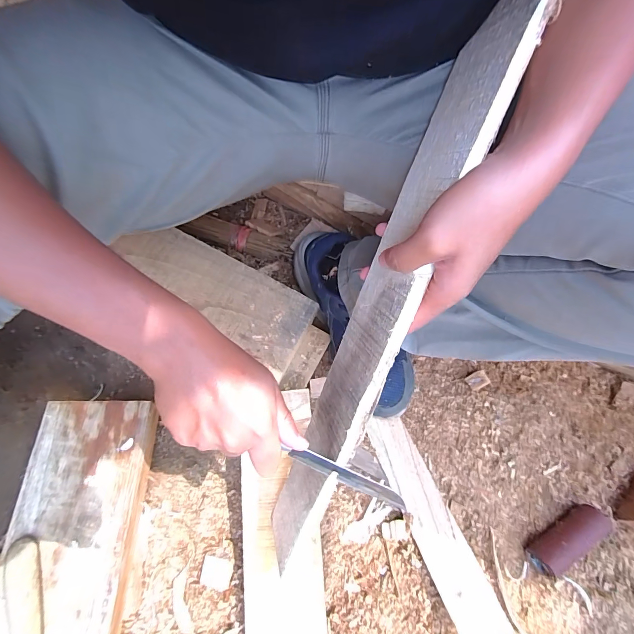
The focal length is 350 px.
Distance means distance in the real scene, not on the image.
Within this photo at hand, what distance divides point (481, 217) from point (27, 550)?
0.49 metres

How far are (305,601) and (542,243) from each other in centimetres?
44.4

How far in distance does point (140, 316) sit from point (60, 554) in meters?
0.30

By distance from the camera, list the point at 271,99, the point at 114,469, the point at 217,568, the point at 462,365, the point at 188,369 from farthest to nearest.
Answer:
the point at 462,365 > the point at 217,568 > the point at 114,469 > the point at 271,99 > the point at 188,369

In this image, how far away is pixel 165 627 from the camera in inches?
16.29

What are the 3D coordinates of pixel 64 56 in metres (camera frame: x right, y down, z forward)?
(-0.181, -0.186, 0.247)

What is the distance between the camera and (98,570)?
0.35 metres

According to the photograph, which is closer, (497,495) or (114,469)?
(114,469)

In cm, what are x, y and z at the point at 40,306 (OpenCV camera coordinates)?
(-17.4, -0.7, 21.8)

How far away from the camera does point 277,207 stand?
62.7 cm

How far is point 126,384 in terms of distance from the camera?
510 mm

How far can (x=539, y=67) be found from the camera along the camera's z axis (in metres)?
0.22

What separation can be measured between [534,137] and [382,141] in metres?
0.15

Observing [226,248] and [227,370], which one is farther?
[226,248]

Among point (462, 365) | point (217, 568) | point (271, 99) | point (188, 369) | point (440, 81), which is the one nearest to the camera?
point (188, 369)

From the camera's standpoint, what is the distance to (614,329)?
24.1 cm

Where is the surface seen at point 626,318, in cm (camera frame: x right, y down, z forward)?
(20.7, 0.1, 23.1)

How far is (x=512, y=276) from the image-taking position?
28.8cm

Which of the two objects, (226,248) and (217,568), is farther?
(226,248)

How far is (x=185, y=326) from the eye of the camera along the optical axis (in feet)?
0.85

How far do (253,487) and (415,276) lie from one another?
33.6 cm

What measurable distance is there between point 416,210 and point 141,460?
398 millimetres

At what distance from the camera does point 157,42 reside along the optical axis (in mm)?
278
